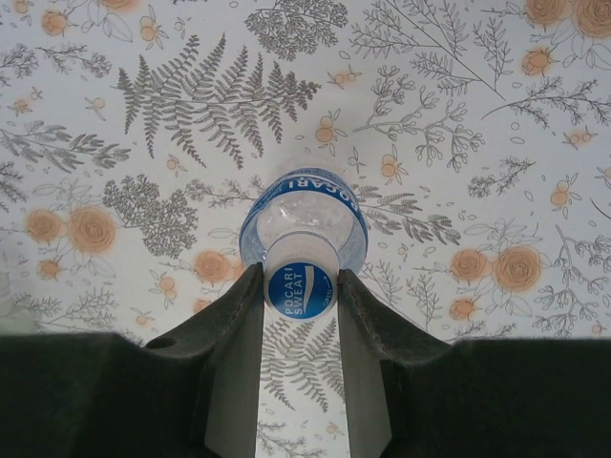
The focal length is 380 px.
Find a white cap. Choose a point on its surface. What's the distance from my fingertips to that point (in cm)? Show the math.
Where the fingertips would meet: at (302, 275), depth: about 14.9 cm
White cap: at (302, 262), depth: about 13.8 cm
Ahead = object depth - fingertip depth = 13.8 - 14.9 = -1.1 cm
Right of the fingertips: about 0.0 cm
Down from the fingertips: about -0.6 cm
Straight-line distance = sqrt(ahead^2 + right^2 + down^2) = sqrt((-1.1)^2 + 0.0^2 + (-0.6)^2) = 1.3 cm
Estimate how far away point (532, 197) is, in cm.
30.0
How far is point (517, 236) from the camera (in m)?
0.306
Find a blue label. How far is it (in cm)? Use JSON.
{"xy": [317, 180], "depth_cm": 17.7}
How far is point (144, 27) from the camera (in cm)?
28.5
